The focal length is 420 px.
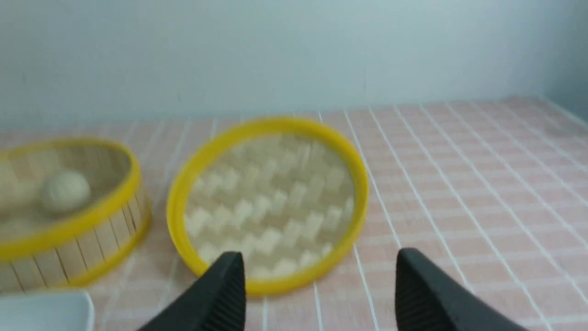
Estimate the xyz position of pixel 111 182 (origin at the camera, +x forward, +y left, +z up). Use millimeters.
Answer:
(539, 246, -12)

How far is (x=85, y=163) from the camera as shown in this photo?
0.564 m

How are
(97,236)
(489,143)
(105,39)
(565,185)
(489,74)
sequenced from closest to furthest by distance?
(97,236) → (565,185) → (489,143) → (105,39) → (489,74)

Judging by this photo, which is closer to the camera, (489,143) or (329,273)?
(329,273)

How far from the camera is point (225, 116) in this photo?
2.577 ft

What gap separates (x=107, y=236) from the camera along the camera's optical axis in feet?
1.406

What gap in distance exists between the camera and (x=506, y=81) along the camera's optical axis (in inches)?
30.65

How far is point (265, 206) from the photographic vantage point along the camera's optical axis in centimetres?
48.5

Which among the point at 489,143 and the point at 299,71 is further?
the point at 299,71

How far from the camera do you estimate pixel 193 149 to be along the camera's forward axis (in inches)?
26.52

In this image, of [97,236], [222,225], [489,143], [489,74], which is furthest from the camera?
[489,74]

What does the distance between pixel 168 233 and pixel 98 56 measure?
15.73 inches

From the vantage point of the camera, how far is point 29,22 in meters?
0.678

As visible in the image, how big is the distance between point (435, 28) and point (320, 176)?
1.337 ft

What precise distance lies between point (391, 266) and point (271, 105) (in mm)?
447

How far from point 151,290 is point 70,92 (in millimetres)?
497

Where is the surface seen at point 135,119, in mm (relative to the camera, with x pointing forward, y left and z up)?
(778, 311, 100)

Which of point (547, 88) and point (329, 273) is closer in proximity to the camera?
point (329, 273)

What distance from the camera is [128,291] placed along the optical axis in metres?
0.413

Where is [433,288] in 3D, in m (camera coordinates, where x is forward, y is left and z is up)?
(0.091, -0.028, -0.025)

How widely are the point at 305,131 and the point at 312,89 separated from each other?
26.7 centimetres

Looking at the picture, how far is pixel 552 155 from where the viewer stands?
60.0 cm

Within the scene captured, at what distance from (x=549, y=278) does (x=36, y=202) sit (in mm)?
573
